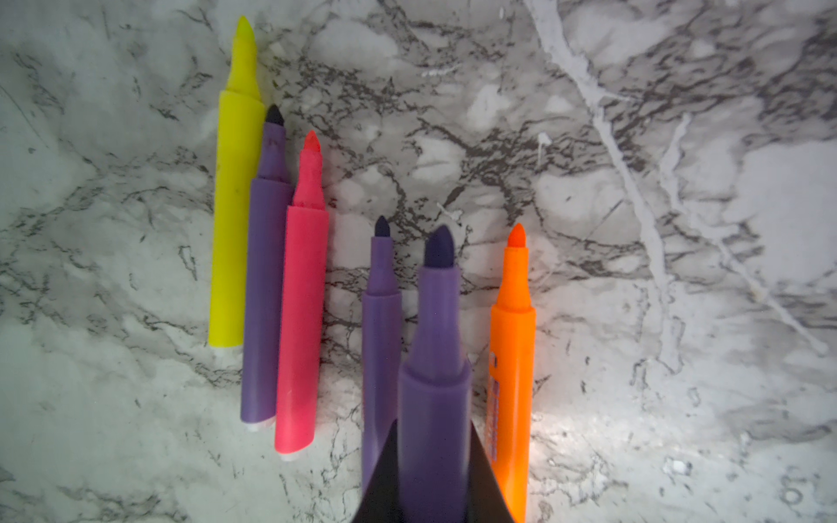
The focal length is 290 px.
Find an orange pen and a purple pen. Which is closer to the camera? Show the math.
Orange pen: at (512, 311), depth: about 9.5 cm
Purple pen: at (434, 471), depth: about 5.7 cm
Depths: 5.7 < 9.5
Closer: purple pen
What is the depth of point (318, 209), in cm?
11.0
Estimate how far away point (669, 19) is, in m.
0.087
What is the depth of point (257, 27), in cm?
11.6
